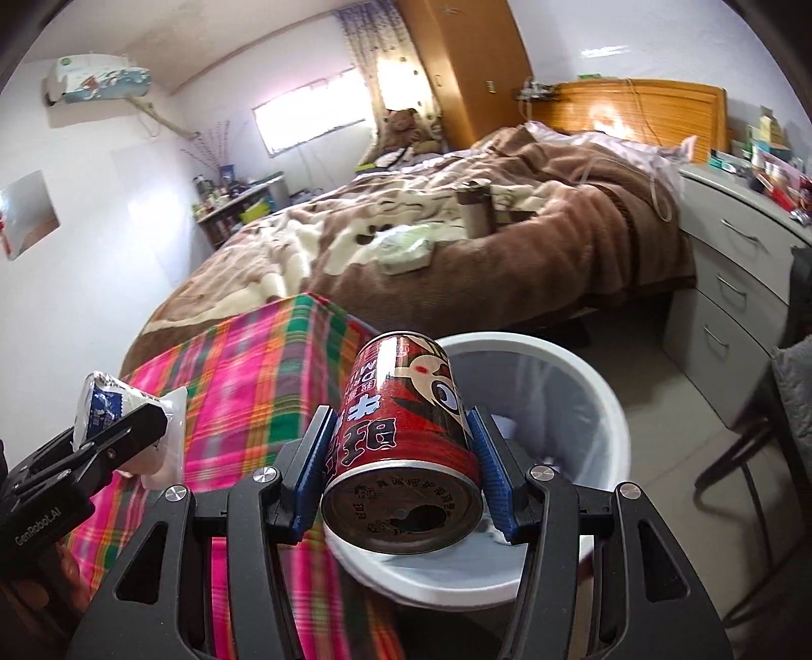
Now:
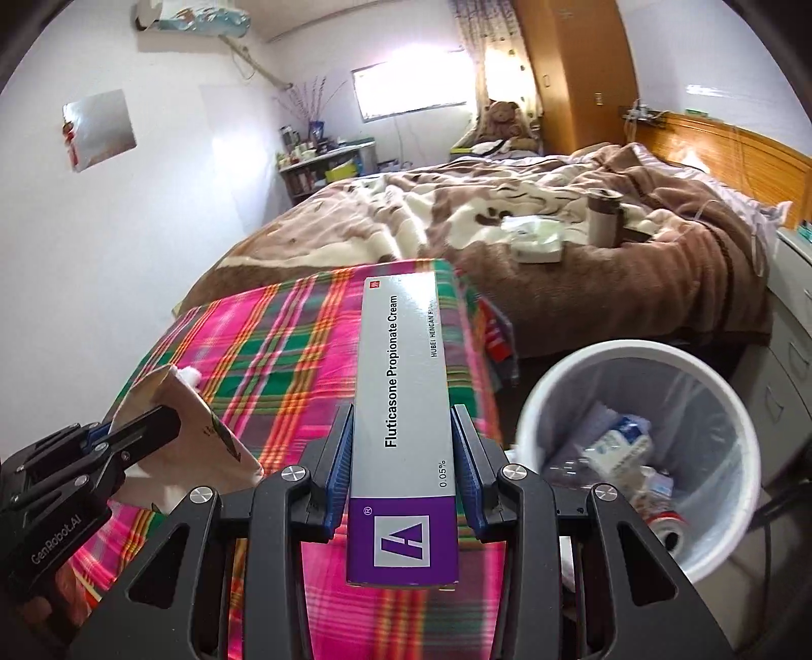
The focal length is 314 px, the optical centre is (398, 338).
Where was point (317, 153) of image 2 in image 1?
[230, 197]
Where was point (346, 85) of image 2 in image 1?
[249, 124]
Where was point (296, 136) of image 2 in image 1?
[208, 184]
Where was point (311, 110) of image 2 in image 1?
[219, 156]
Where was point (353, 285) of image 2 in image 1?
[232, 334]
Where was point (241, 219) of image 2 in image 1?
[167, 277]
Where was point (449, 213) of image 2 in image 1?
[332, 240]
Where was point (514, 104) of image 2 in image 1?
[412, 110]
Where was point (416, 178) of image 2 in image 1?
[314, 208]
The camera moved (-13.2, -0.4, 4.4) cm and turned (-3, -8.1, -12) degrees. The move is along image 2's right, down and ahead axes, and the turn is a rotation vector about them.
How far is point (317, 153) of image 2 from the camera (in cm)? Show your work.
Match in image 1: (230, 197)
Lens distortion: too large to triangulate
Estimated depth ~ 213.0 cm
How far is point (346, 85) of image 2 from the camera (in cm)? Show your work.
Match in image 1: (249, 124)
Lens distortion: too large to triangulate
Estimated depth ~ 194.2 cm
